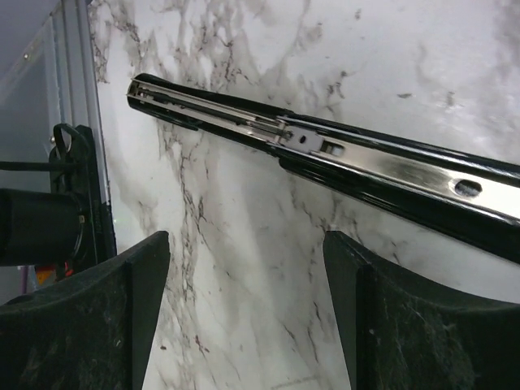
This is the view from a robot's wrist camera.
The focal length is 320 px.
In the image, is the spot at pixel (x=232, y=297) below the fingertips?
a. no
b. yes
b
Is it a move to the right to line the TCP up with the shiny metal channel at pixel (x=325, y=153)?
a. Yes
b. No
a
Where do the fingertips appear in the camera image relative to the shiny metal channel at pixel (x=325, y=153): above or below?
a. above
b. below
b
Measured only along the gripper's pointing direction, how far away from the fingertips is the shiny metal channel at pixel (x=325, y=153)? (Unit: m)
0.025 m
